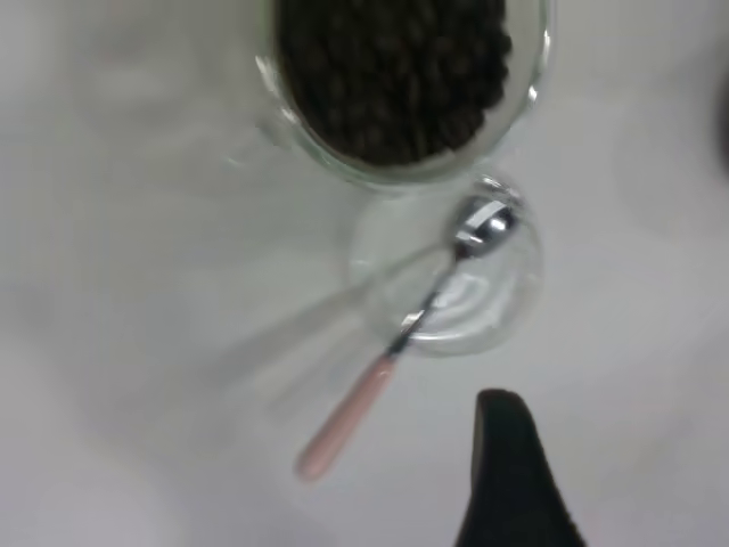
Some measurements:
[request] So is the point at <157, 372> further from the camera than 400mm, would you say? Return a boolean.
[reply] False
[request] So how far away from us is the point at <244, 99> in this picture?
[reply] 279mm.
[request] Compute the depth of the point at <620, 327> in camera coordinates.
[reply] 362mm.
[request] What's the z-distance of the point at <701, 522> from the camera?
[reply] 423mm.
[request] which is nearer, the point at <694, 256> or the point at <25, 381>
[reply] The point at <25, 381>.
[request] What's the camera depth reading for the point at <49, 457>?
[reply] 315mm.
[request] What's the distance between the point at <49, 457> and the point at <244, 99>?
[reply] 181mm.
